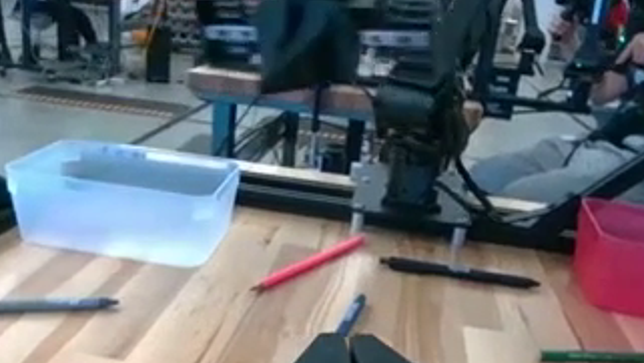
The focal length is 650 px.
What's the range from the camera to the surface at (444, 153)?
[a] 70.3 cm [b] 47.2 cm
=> [a] 70.3 cm
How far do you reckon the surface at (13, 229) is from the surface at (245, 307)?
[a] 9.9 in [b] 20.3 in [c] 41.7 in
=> [a] 9.9 in
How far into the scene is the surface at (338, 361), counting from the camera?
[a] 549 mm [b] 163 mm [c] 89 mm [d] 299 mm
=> [c] 89 mm
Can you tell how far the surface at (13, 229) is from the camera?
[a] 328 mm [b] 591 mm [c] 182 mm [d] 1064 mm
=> [b] 591 mm
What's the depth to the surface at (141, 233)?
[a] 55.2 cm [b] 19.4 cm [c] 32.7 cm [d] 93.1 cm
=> [a] 55.2 cm
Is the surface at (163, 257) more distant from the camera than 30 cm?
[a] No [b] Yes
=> [b] Yes
